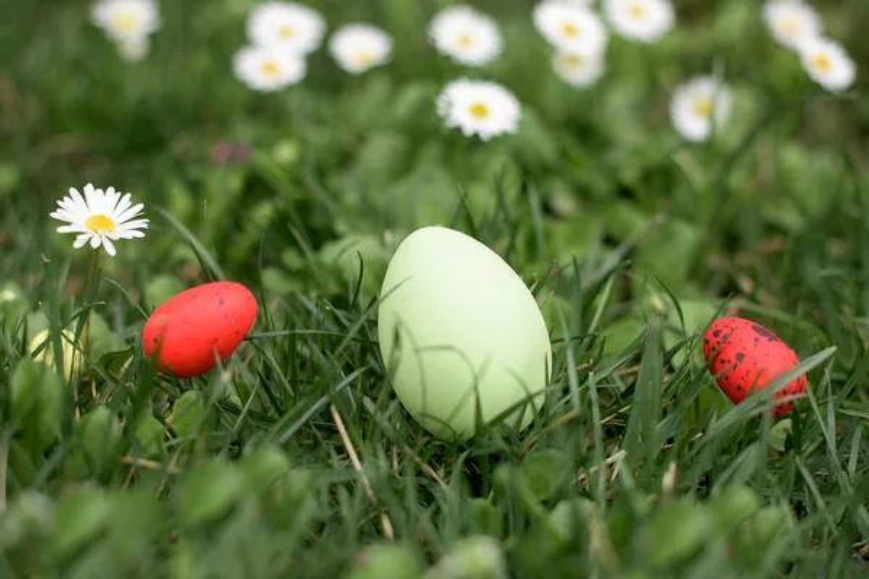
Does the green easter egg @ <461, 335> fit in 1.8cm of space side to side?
Nope.
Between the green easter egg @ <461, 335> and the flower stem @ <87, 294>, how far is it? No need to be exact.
Approximately 10cm.
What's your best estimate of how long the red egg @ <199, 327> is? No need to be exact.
Roughly 3cm.
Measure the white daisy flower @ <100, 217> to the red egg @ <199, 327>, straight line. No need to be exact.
About 4cm apart.
